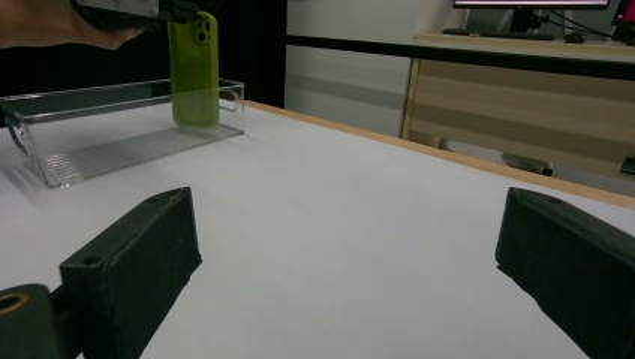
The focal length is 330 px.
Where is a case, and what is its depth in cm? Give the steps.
Location: (195, 71)
Endpoints: (171, 71), (218, 68)
Apparent size = sqrt((218 - 171)^2 + (71 - 68)^2) = 47 px
Physical size: about 6.7 cm
Distance = focal length * physical size / apparent size = 330 * 6.7 / 47 = 47.0 cm
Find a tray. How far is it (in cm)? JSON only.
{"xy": [96, 153], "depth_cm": 34.3}
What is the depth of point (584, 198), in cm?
35.3
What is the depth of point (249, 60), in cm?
156.1
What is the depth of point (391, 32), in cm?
141.9
